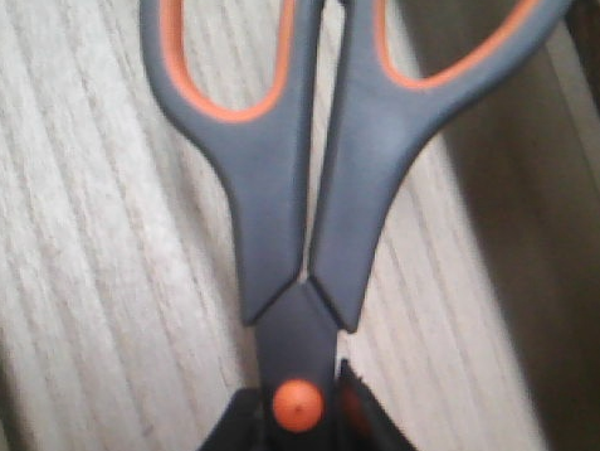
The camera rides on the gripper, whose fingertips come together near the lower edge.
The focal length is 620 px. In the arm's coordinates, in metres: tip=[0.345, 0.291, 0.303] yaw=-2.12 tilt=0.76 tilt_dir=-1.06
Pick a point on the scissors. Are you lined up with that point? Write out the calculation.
Scissors: at (301, 445)
Where the gripper would land if lowered straight down: (308, 433)
Offset right in the picture ≈ -0.003 m
Offset up in the picture ≈ -0.002 m
Picture right, in the arm's axes = (cos(yaw), sin(yaw)) = (cos(-2.12), sin(-2.12)) = (-0.522, -0.853)
Picture up, in the arm's axes = (-sin(yaw), cos(yaw)) = (0.853, -0.522)
Move = offset right × picture right + offset up × picture up = -0.003 × (-0.522, -0.853) + (-0.002) × (0.853, -0.522) = (0.000, 0.004) m
Target = tip + move = (0.345, 0.291) + (0.000, 0.004) = (0.345, 0.295) m
Distance to move = √(0.000² + 0.004²) = 0.004 m
Lined up (within 0.02 m)? 0.004 < 0.02, so yes
